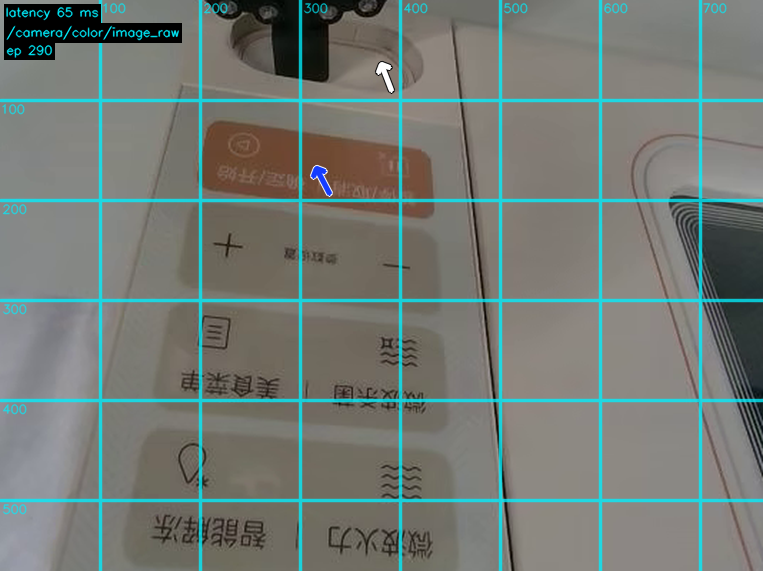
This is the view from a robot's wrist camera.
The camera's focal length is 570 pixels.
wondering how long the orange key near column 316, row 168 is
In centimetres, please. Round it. 6cm.
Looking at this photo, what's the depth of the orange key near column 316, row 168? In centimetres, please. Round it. 14cm.
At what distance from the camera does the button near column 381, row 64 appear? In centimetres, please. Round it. 17cm.
